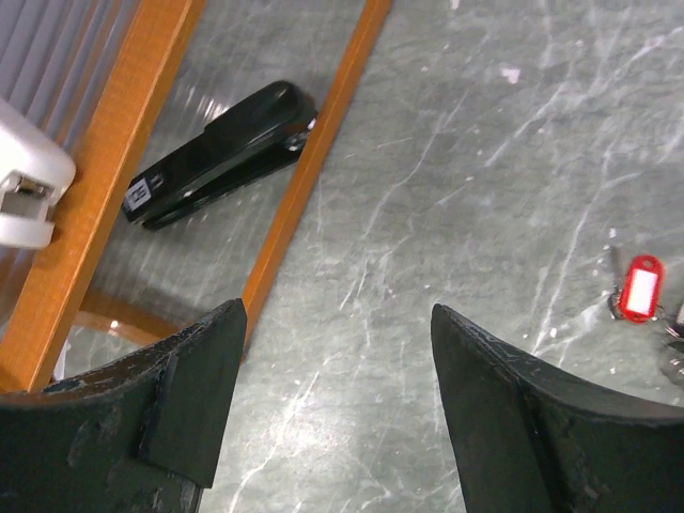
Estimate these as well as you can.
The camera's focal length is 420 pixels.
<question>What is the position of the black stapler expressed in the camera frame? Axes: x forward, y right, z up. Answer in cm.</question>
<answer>(25.3, -5.0, 7.3)</answer>
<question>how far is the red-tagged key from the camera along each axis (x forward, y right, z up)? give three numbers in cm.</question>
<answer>(29.3, 21.1, -2.5)</answer>
